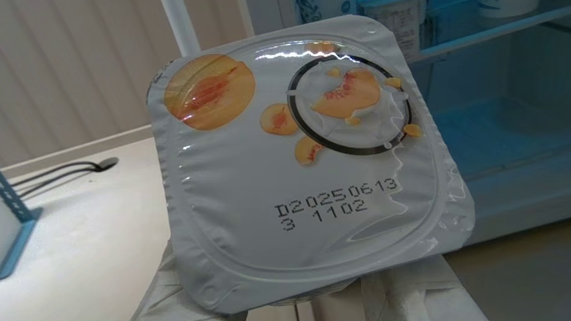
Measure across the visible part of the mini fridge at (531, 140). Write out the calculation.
Real span ≈ 21.8 cm
Endpoints: (531, 12), (531, 227)
Span in pixels = 227 − 12 = 215 px
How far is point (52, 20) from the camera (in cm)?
79.8
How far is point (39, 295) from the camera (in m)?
0.58
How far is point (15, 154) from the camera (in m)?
0.95
